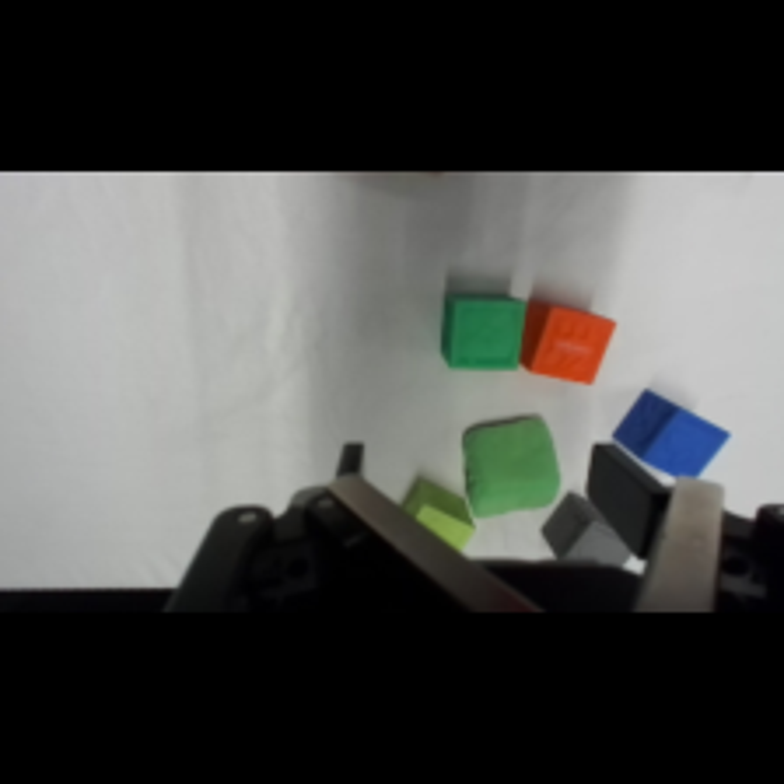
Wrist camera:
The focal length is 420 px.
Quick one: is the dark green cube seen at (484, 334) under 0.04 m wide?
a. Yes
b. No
b. No
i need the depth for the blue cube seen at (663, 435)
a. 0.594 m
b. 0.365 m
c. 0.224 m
b. 0.365 m
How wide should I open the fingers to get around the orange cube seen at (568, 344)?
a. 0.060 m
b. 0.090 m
a. 0.060 m
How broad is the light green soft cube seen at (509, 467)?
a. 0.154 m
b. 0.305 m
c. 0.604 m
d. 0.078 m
d. 0.078 m
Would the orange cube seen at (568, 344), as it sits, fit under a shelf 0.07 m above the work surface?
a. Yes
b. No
a. Yes
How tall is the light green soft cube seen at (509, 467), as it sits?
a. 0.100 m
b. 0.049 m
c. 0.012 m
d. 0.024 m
b. 0.049 m
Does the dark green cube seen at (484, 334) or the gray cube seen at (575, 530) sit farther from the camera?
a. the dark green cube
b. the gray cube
b. the gray cube
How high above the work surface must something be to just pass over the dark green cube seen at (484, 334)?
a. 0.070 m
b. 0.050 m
b. 0.050 m
